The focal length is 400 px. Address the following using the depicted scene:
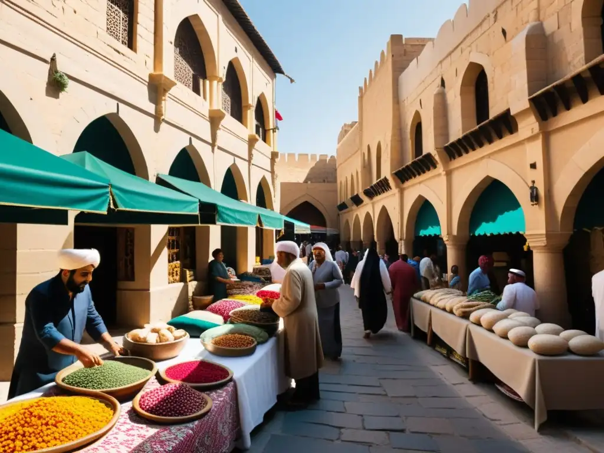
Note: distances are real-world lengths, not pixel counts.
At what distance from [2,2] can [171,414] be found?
14.9 feet

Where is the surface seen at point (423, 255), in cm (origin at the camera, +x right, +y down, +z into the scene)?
(433, 102, 1448)

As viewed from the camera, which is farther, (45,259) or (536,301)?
(536,301)

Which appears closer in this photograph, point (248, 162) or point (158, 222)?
point (158, 222)

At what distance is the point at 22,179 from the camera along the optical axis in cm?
246

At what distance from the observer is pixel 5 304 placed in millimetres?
4312

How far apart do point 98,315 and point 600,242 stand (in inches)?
310

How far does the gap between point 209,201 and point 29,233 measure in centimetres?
214

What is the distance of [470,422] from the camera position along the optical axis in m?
3.84

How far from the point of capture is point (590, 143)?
5.67m

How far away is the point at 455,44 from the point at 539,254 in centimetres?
558

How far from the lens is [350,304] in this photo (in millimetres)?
11578

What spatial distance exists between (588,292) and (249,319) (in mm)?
7120

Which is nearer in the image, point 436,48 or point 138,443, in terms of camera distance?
point 138,443

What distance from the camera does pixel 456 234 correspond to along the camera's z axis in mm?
9898

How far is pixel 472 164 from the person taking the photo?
9.14 m

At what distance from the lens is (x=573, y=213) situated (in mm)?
6266

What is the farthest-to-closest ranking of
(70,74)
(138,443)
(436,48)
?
(436,48) → (70,74) → (138,443)

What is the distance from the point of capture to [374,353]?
6.26 m

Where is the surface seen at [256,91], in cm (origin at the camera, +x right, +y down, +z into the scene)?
(-144, -426, 1275)

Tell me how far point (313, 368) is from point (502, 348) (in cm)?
195

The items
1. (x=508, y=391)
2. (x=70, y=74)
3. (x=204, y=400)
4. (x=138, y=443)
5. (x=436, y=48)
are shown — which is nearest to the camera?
(x=138, y=443)

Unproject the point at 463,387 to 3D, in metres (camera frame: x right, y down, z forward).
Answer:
(1.91, 1.91, 4.78)
